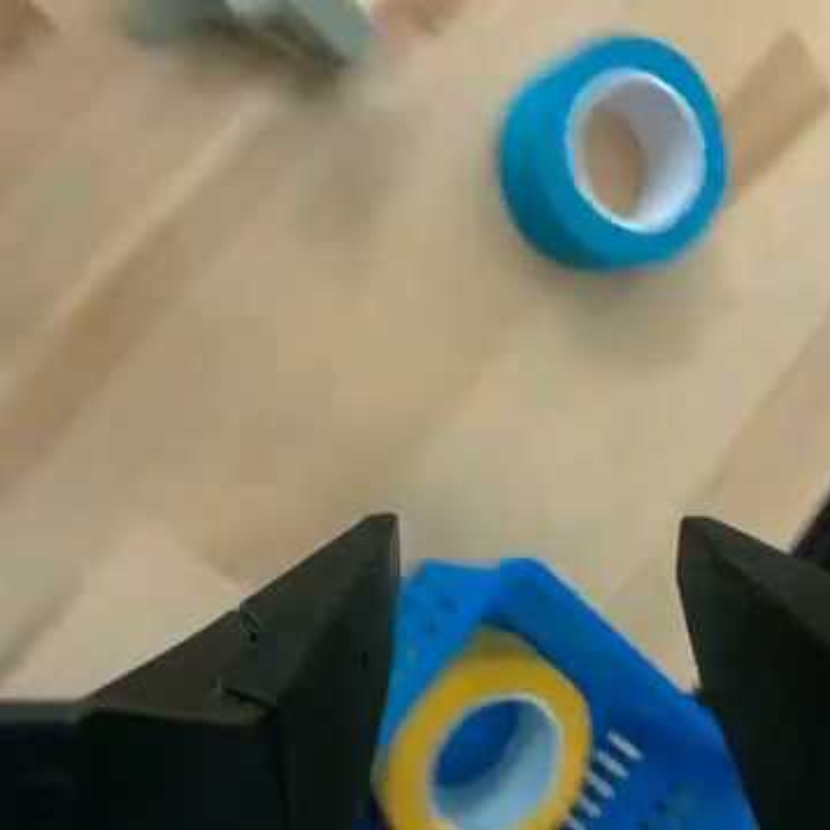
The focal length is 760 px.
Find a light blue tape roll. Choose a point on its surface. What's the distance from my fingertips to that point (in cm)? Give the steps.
Where the fingertips would meet: at (537, 558), depth ≈ 11.0 cm
Light blue tape roll: at (626, 73), depth ≈ 20.2 cm
Forward = object depth − fingertip depth = 20.2 − 11.0 = 9.2 cm
Right of the fingertips ≈ 3.3 cm
Down from the fingertips ≈ -11.5 cm
Straight-line distance = √(forward² + right² + down²) = √(9.2² + 3.3² + (-11.5)²) = 15.1 cm
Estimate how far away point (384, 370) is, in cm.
21.4
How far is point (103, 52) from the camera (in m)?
0.17
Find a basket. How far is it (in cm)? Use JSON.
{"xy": [661, 789], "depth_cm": 21.1}
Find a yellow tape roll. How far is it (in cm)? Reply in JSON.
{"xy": [517, 800], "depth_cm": 21.4}
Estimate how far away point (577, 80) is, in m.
0.20
